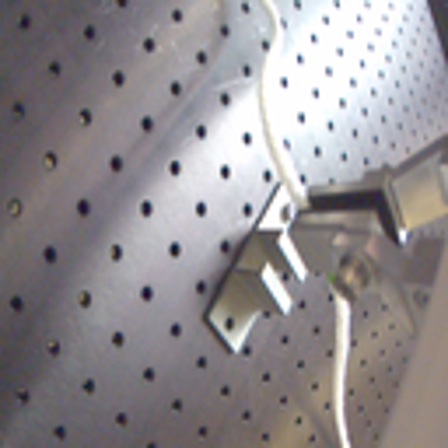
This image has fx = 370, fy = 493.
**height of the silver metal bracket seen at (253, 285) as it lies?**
0.03 m.

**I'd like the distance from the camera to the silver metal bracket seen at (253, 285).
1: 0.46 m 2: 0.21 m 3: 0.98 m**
2: 0.21 m

